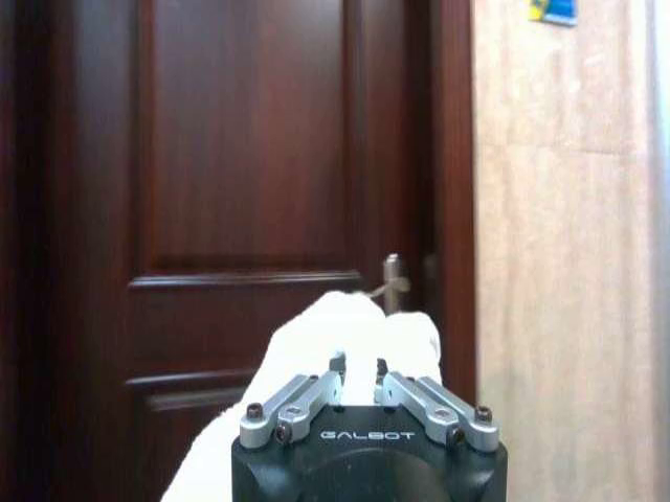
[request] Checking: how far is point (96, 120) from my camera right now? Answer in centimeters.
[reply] Around 60.5 centimeters
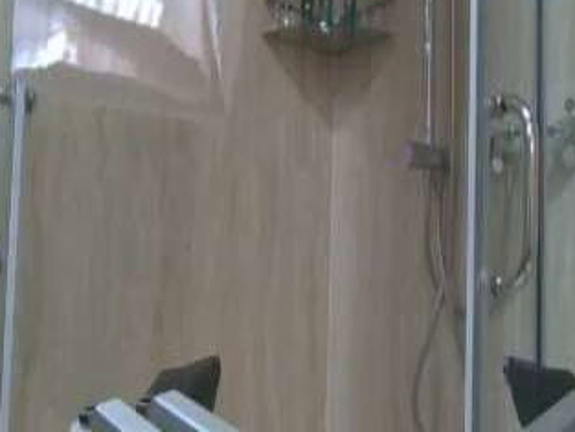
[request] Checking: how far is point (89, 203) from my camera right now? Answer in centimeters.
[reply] Around 118.1 centimeters
